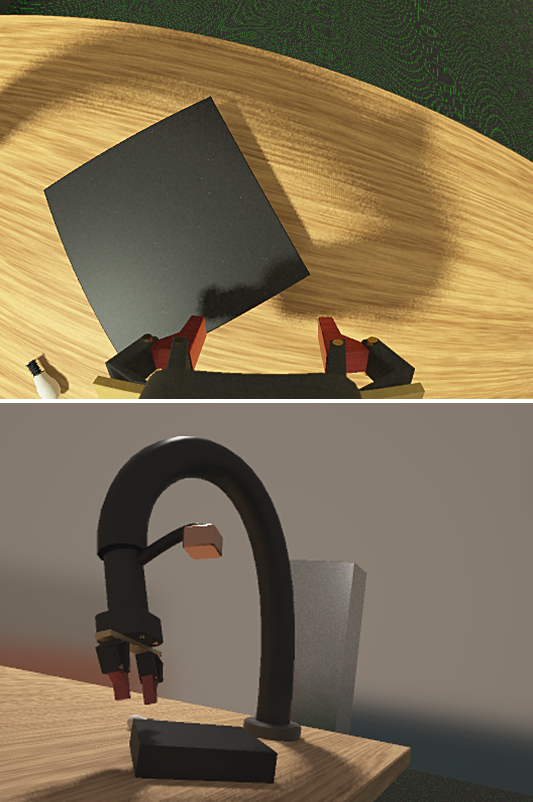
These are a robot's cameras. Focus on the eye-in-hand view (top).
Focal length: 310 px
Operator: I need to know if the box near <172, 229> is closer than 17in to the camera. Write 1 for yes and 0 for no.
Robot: 1
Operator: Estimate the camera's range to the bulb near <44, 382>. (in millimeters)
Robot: 163mm.
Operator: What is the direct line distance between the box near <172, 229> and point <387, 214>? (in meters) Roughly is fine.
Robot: 0.16m.
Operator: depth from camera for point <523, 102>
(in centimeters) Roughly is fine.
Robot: 132cm.
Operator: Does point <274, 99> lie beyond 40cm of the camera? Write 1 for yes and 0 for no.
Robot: 0
